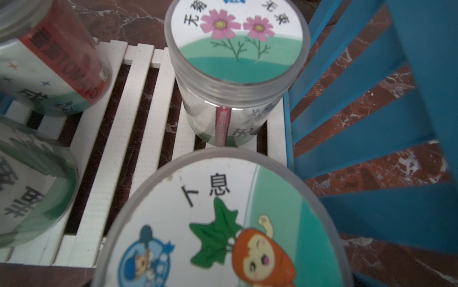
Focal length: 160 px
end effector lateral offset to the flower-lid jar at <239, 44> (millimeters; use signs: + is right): 8
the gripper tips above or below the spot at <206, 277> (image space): above
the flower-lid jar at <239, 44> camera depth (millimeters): 88
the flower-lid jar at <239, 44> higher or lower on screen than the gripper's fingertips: higher
